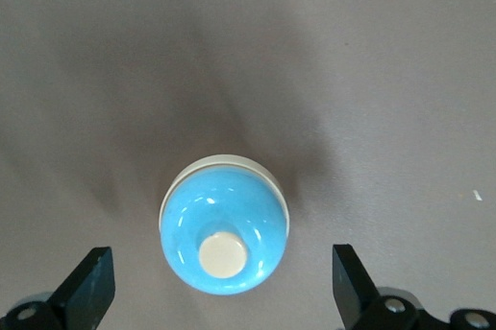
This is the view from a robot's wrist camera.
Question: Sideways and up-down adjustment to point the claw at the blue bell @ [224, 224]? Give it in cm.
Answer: right by 0.1 centimeters; up by 1.6 centimeters

